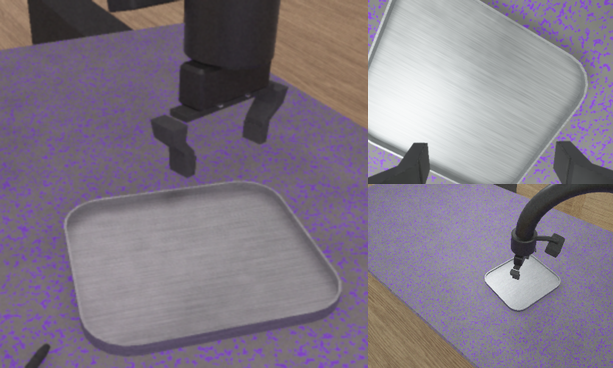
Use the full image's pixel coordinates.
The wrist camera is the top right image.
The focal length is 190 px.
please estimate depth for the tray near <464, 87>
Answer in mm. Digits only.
215
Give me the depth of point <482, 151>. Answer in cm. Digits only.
24.5
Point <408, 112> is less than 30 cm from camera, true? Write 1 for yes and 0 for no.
1
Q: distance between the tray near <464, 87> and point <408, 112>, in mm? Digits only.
74
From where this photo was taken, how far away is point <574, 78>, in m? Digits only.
0.216
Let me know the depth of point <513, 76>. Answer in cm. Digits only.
21.3
